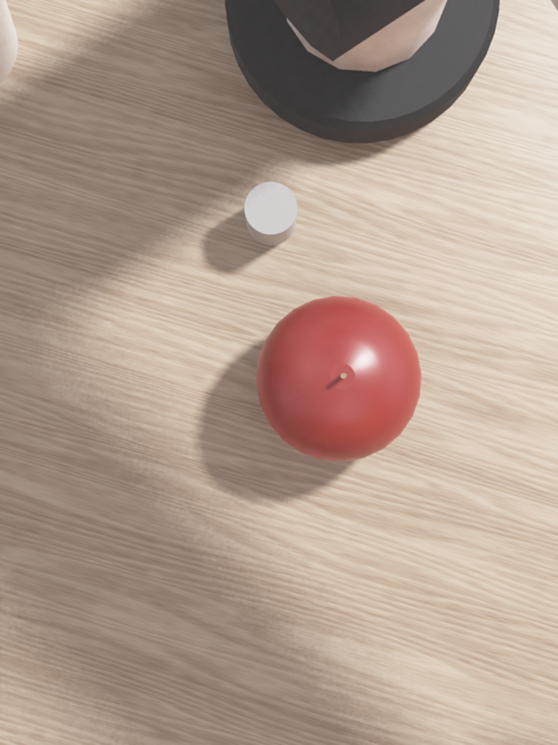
1. How far into the scene is the spot at (390, 28), counting from the camera in metres?
That's 0.532 metres.
2. Please report the distance between the lens and the cylinder at (271, 213). Answer in metres.
I'd say 0.592 metres.
3. What depth does the camera see the spot at (83, 225) at in metres?
Depth: 0.630 metres.
4. Along the viewing direction, how far away is the spot at (370, 668) in metres?
About 0.622 metres.
5. dist the cylinder at (271, 213) to the spot at (390, 28) in metres?
About 0.112 metres.
6. Distance of the spot at (44, 420) from the lens in metres?
Close to 0.627 metres.
7. Estimate the camera's range to the spot at (368, 174). Answer in metres.
0.632 metres.
